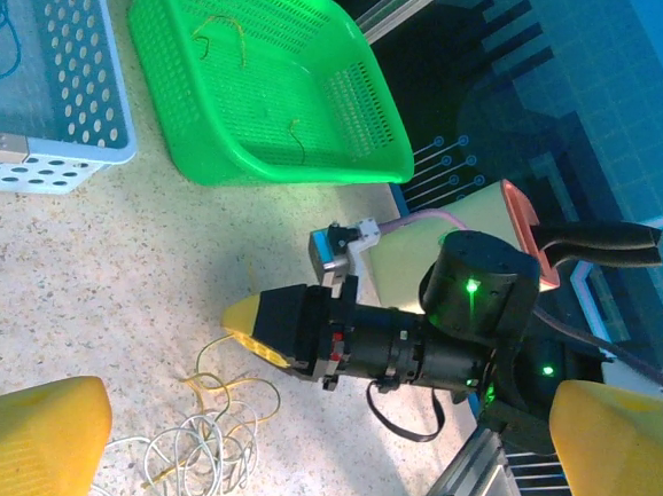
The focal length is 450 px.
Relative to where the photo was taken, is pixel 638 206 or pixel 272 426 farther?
pixel 638 206

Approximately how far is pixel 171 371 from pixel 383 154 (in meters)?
0.420

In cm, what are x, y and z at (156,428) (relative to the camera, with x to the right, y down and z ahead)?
(-12.5, 12.9, 31.6)

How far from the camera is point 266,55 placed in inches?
23.14

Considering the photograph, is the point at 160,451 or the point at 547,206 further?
the point at 547,206

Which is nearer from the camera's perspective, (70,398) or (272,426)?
(70,398)

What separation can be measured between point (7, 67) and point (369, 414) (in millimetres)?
469

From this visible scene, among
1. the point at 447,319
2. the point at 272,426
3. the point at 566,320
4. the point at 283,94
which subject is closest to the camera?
the point at 447,319

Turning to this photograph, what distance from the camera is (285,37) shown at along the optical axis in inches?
23.42

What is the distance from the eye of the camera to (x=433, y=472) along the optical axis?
0.572 meters

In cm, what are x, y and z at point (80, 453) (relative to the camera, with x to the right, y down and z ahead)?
(-4.8, 3.9, 8.4)

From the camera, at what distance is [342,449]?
45.7 centimetres

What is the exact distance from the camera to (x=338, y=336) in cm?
30.9

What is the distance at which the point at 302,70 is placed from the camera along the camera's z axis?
2.135 ft

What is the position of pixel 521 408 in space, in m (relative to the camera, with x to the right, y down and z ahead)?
(0.124, 0.105, 0.295)

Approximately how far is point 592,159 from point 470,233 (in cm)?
44.8

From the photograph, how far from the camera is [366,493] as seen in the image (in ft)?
1.517

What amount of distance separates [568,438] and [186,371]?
0.312 meters

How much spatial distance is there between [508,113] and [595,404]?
2.360ft

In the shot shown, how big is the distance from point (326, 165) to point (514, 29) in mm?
384

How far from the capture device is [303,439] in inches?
16.54

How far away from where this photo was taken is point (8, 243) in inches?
11.02

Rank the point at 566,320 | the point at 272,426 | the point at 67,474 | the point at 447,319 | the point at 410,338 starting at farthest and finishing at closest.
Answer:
1. the point at 566,320
2. the point at 272,426
3. the point at 410,338
4. the point at 447,319
5. the point at 67,474
